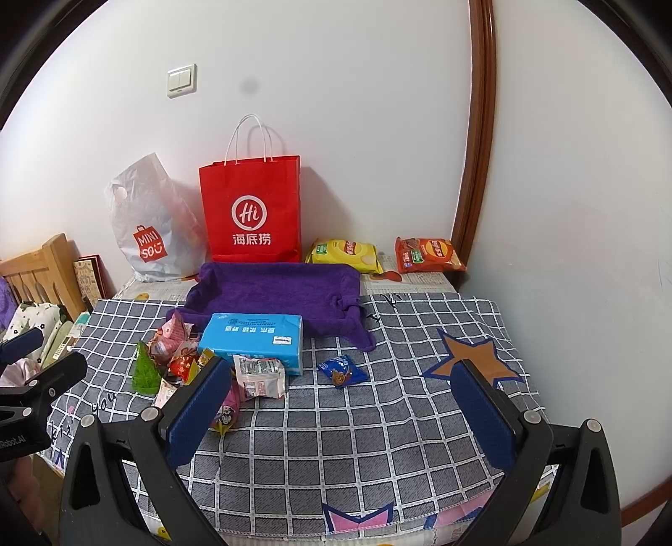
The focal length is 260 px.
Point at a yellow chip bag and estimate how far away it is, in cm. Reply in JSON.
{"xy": [345, 254], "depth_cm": 64.0}
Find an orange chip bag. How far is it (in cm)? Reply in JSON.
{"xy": [428, 254], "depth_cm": 67.2}
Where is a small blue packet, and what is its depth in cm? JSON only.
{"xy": [342, 370], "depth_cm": 37.0}
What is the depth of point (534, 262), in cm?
44.0
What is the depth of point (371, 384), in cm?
36.6
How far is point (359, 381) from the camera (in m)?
0.365
